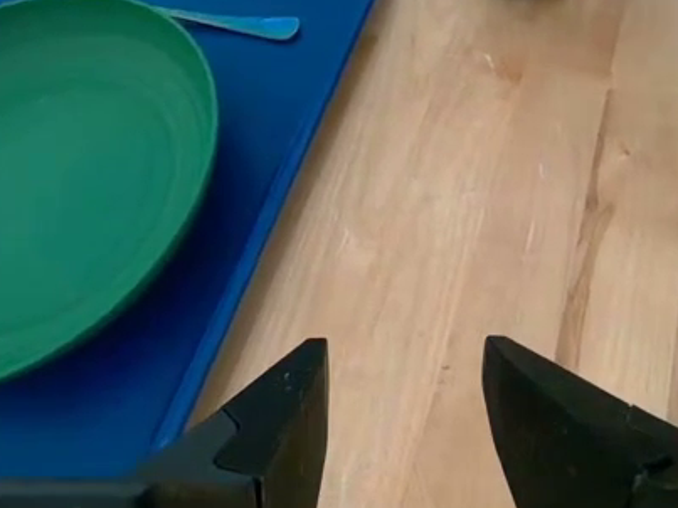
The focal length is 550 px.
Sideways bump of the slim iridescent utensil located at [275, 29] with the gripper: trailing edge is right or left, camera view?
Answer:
right
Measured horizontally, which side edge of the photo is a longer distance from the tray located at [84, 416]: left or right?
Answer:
right
